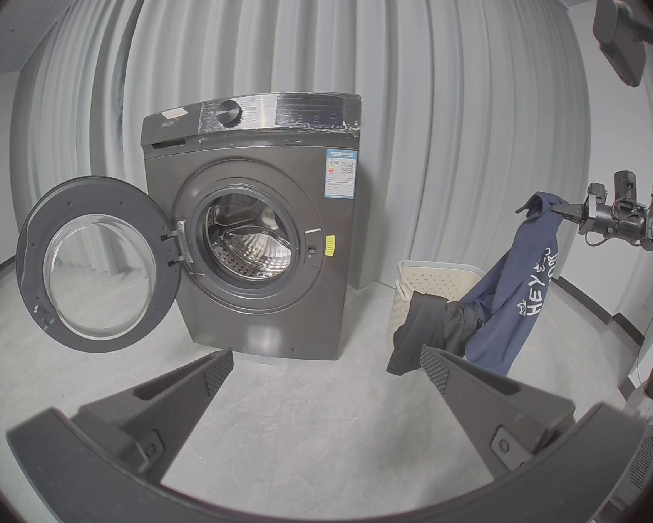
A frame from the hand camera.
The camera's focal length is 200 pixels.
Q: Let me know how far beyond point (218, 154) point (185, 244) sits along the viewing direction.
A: 11.5 centimetres
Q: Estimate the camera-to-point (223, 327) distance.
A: 64.9 centimetres
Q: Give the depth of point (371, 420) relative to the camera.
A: 52.8 centimetres
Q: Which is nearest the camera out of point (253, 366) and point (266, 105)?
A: point (266, 105)
